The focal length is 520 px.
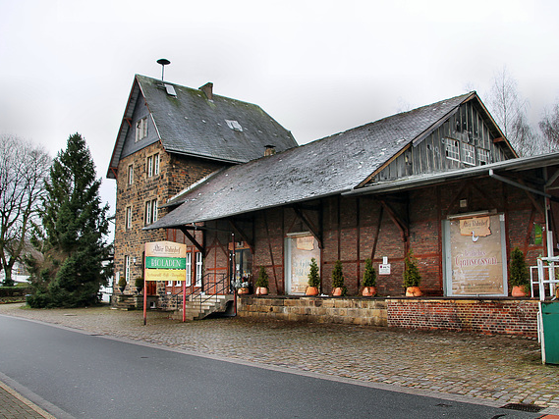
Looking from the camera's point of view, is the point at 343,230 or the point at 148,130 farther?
the point at 148,130

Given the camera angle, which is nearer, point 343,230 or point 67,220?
point 343,230

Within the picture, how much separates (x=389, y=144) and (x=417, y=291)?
5.23m

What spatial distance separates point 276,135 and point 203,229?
1516cm

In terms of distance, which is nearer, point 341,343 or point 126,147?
point 341,343

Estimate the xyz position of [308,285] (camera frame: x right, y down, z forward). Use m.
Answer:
(0.99, 2.53, 17.33)

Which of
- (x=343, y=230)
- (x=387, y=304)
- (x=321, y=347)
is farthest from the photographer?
(x=343, y=230)

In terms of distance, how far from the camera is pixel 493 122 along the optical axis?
1956 centimetres

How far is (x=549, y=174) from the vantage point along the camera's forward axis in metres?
12.4

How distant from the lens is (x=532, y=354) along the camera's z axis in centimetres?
896

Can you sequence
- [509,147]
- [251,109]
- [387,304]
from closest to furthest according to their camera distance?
[387,304] → [509,147] → [251,109]

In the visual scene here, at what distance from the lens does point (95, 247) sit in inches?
1247

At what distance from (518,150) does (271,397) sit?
26865 mm

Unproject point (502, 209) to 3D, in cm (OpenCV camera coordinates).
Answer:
(557, 0, 1281)

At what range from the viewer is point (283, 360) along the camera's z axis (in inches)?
369

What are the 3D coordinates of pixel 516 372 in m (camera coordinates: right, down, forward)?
(3.48, 2.39, 7.52)

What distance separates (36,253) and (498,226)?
55.0 meters

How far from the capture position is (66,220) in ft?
103

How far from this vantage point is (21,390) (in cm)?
722

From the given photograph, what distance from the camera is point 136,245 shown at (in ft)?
98.6

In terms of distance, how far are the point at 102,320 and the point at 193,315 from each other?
11.7ft

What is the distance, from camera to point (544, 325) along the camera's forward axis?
26.1 feet

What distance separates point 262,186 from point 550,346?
1277cm
